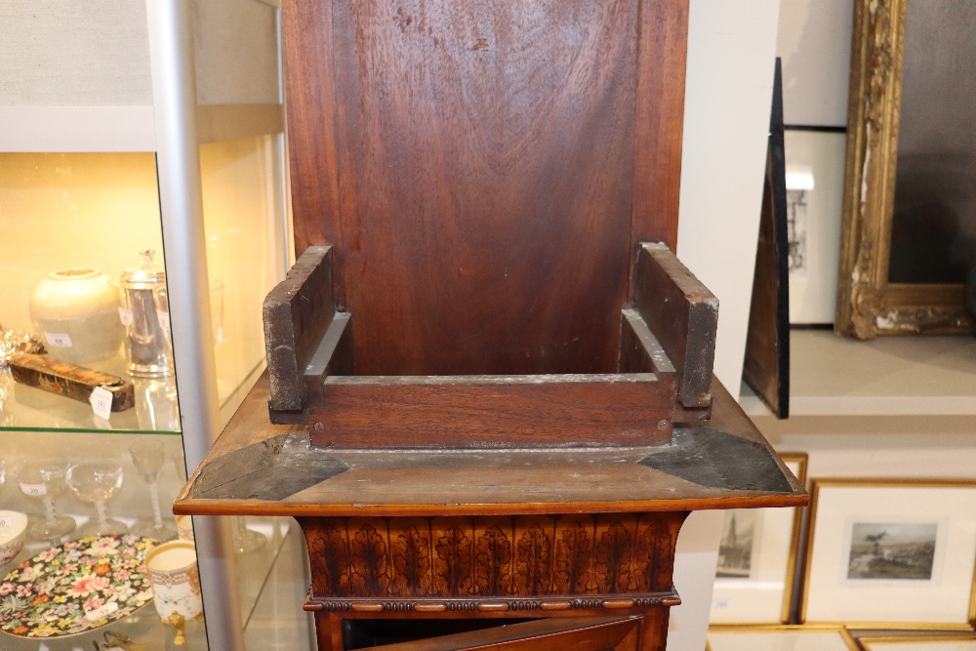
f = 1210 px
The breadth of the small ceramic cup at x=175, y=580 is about two inches.
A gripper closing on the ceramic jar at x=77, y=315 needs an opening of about four inches.
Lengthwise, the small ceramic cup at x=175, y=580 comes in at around three inches.
